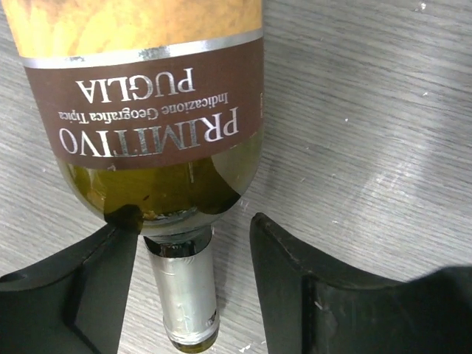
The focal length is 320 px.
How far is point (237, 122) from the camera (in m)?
0.094
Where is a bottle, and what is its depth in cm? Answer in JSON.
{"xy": [144, 68], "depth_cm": 7.8}
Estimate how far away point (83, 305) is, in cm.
8.1
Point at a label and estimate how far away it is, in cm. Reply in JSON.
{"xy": [157, 110], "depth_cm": 8.2}
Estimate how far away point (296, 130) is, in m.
0.151
